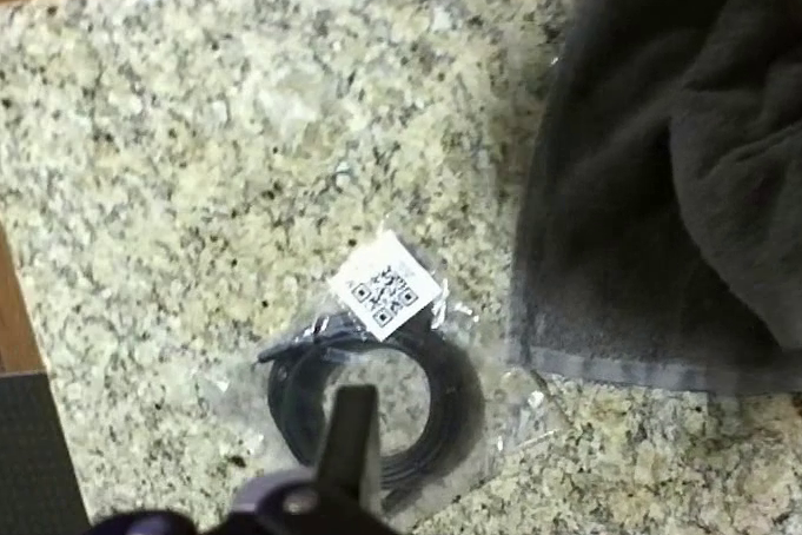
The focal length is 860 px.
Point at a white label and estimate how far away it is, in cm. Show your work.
Pixel: (384, 288)
Edges: (353, 251), (412, 318)
Apparent size = sqrt((412 - 353)^2 + (318 - 251)^2) = 89 px
Physical size ≈ 5.6 cm
Depth = focal length * physical size / apparent size = 860 * 5.6 / 89 = 54.1 cm
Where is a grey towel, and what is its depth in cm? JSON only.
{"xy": [759, 171], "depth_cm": 41.5}
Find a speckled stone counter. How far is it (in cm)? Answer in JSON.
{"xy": [193, 183], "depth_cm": 55.3}
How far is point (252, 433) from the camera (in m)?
0.599
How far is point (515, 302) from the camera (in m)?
0.540
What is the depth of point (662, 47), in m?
0.480
